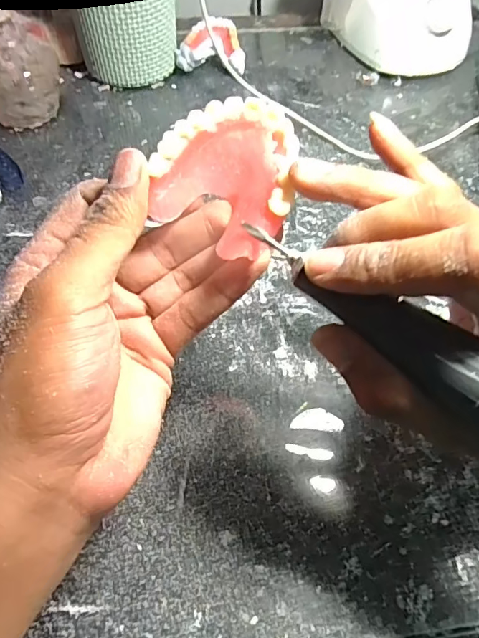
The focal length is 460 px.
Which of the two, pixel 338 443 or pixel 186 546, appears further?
pixel 338 443

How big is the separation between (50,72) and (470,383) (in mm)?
388

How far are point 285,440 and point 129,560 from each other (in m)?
0.096

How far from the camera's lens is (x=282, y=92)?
17.32 inches

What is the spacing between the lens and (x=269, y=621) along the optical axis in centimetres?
20.5

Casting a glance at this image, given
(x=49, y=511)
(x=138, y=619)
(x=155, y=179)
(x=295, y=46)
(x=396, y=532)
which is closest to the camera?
(x=49, y=511)

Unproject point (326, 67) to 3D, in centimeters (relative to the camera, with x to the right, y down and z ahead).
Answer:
(8.9, -25.6, 47.2)

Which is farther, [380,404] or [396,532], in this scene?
[396,532]

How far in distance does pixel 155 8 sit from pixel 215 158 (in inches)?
11.38

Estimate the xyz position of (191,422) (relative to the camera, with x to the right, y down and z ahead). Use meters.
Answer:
(-0.026, 0.057, 0.255)

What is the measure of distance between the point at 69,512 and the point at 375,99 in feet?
1.431

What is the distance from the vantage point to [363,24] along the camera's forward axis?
1.487 ft

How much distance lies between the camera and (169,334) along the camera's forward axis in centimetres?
19.3

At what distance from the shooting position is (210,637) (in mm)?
201

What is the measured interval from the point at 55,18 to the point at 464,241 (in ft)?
1.521

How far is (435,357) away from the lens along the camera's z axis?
14.6cm

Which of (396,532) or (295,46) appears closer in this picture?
(396,532)

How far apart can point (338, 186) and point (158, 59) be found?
33.4cm

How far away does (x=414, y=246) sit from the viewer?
0.439 ft

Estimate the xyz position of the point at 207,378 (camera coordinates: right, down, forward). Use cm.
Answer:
(-1.9, 3.5, 27.0)

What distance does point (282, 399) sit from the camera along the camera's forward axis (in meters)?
0.264

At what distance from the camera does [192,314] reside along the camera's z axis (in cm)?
18.8

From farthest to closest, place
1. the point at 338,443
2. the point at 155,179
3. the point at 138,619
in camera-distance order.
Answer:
the point at 338,443, the point at 138,619, the point at 155,179
